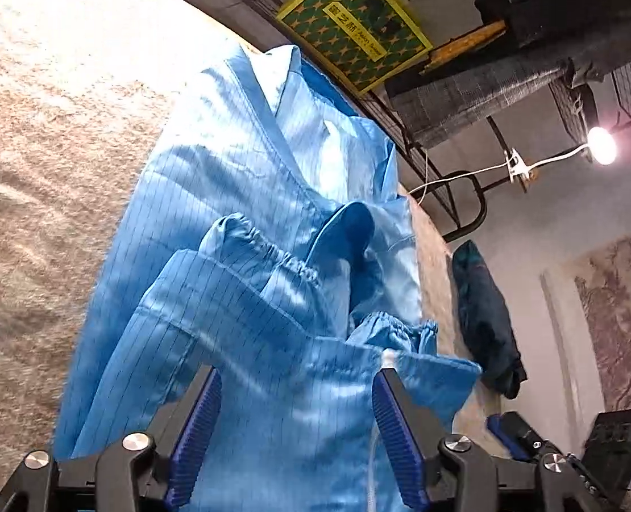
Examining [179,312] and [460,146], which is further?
[460,146]

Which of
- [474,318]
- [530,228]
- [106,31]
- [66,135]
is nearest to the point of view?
[66,135]

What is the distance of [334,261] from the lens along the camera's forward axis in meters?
0.289

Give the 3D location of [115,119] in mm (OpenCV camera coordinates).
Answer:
(-138, -100, 204)

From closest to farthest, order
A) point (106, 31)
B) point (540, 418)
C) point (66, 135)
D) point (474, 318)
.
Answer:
point (66, 135), point (106, 31), point (474, 318), point (540, 418)

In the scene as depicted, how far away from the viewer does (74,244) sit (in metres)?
0.155

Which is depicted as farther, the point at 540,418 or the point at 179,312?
the point at 540,418

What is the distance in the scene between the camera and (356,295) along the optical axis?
1.026 ft

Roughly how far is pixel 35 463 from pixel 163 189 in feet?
0.613

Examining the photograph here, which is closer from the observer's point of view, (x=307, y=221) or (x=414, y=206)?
(x=307, y=221)

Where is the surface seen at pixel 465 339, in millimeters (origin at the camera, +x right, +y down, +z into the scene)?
(263, 140, 558)

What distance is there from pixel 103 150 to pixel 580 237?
5.547 feet

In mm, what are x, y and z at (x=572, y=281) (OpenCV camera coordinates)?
(1078, 77, 1174)

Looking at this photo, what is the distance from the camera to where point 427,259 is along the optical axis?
54.1cm

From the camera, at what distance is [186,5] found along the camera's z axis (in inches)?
13.56

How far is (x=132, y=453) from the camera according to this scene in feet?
0.215

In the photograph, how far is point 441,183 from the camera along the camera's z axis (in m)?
1.441

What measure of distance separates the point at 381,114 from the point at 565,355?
3.613ft

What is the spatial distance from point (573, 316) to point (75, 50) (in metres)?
1.567

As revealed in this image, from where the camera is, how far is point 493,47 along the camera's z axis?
0.748 m

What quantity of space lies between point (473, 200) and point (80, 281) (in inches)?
60.60

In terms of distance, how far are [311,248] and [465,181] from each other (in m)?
1.425

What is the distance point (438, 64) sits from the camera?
849 millimetres
